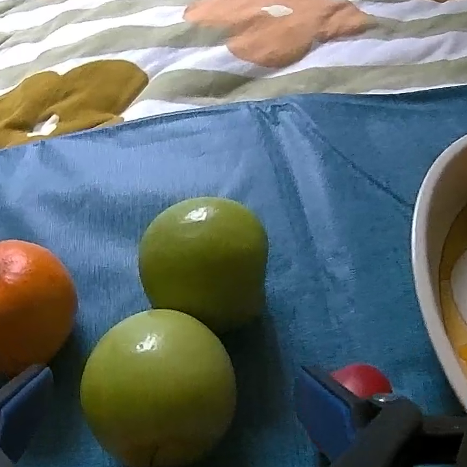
### Approaching the red fruit at (360, 378) to sweep it over to the green apple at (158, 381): come at it from the right or left, in camera terms?
A) right
B) left
A

### If I put my fingers on the left side of the green apple, from the camera's view, are they between the green apple and the red fruit at (360, 378)?
A) no
B) yes
A

